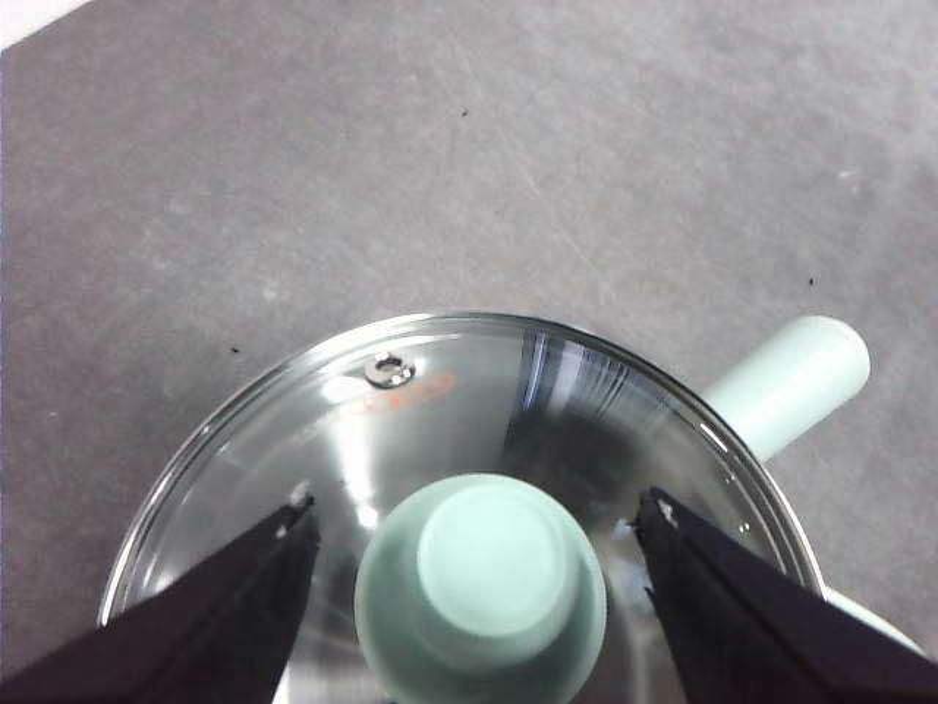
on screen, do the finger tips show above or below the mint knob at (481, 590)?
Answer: above
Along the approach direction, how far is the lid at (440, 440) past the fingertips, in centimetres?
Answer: 5.9
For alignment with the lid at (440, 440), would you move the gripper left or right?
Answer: left
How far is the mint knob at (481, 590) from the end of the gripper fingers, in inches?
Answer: 0.7
